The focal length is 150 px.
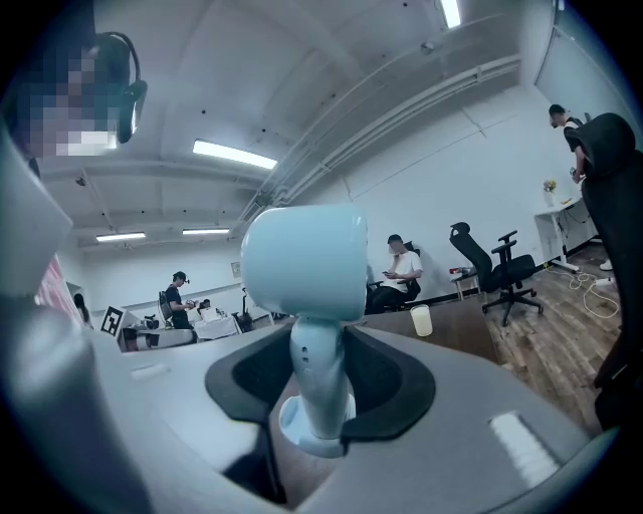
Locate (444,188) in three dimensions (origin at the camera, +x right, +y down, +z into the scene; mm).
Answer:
(1774, -911, 1753)

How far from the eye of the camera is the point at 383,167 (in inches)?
91.19

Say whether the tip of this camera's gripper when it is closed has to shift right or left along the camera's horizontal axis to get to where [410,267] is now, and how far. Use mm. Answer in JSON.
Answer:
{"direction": "right", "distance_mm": 1154}

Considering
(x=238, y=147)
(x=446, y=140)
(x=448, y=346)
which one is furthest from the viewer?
(x=238, y=147)

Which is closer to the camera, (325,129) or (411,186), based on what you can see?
(411,186)

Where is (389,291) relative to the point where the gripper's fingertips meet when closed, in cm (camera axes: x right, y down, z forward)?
(82.1, 43.5, 160.5)

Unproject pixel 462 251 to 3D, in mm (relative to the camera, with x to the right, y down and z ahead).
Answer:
(1404, 3, 1196)

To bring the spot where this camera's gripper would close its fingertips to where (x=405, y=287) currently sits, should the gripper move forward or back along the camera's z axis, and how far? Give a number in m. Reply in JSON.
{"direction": "forward", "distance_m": 1.622}

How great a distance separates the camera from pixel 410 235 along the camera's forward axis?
216.9cm

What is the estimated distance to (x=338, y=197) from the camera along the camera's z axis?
297.8 cm

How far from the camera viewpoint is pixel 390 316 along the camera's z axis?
0.60 meters

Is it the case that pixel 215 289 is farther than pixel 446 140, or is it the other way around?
pixel 215 289

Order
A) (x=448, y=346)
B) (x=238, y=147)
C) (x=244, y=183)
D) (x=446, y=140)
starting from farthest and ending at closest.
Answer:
(x=244, y=183)
(x=238, y=147)
(x=446, y=140)
(x=448, y=346)

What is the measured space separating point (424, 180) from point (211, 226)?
5231 mm

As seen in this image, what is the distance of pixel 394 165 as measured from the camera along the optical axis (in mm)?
2190

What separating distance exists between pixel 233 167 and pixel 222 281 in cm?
363.8

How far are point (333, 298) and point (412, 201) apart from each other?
2.58m

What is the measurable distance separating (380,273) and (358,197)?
4.746ft

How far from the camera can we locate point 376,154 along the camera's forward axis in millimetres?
2364

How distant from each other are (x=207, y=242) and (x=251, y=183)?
111.87 inches

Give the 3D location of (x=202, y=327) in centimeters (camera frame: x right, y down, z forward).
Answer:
(-168.3, 108.4, 168.7)

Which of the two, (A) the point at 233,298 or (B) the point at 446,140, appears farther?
(A) the point at 233,298

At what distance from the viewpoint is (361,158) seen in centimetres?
255.7

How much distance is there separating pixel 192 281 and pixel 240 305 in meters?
1.76

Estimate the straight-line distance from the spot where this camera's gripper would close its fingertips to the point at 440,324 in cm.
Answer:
50.7

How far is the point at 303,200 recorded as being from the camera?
363.1 cm

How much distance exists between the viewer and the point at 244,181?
3.08 m
